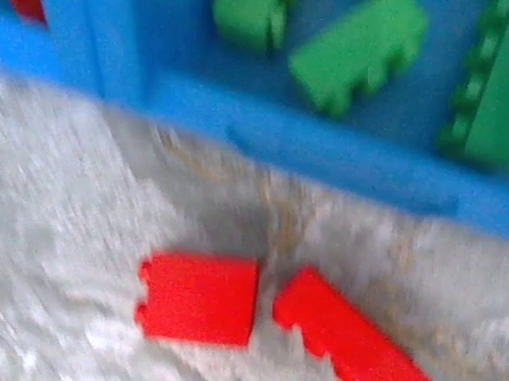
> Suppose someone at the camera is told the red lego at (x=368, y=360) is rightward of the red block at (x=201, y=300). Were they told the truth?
yes
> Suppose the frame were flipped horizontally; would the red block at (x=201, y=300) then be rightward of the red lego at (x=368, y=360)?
yes
